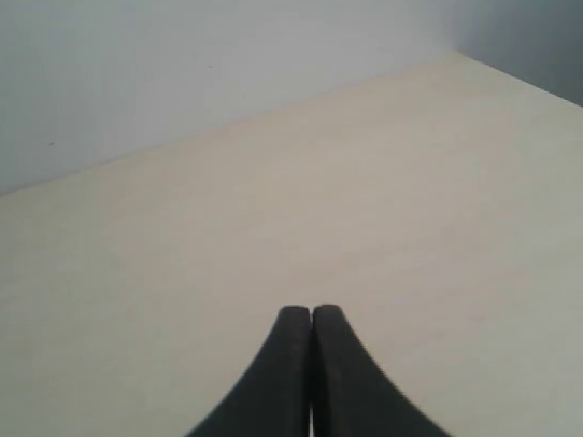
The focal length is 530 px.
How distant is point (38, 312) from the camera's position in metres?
0.443

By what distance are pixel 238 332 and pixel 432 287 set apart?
0.461 feet

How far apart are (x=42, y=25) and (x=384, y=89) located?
39.1cm

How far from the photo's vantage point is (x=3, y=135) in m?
0.600

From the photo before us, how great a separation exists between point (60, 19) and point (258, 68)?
21.8cm

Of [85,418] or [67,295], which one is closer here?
[85,418]

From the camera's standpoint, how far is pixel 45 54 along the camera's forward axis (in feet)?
1.846

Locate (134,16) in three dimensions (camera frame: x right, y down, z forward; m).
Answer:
(-0.167, -0.215, 0.566)

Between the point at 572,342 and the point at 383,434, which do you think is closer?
the point at 383,434

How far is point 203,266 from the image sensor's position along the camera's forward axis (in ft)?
1.466

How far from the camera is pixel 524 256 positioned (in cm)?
37.8

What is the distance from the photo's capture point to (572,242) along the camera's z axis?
0.380 metres

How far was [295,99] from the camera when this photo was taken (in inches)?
26.68

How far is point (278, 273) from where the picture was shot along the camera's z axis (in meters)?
0.420

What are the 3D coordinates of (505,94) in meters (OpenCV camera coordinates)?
(0.238, -0.139, 0.584)

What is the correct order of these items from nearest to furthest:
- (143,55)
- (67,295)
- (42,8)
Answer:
(67,295)
(42,8)
(143,55)

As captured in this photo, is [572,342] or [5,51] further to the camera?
[5,51]

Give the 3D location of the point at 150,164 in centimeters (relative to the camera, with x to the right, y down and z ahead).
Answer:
(-16.5, -6.4, 62.4)

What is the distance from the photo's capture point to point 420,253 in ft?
1.326

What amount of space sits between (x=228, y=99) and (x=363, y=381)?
598 millimetres

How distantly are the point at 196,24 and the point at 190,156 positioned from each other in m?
0.148

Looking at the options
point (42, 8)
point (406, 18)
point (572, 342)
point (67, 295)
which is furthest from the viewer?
point (406, 18)
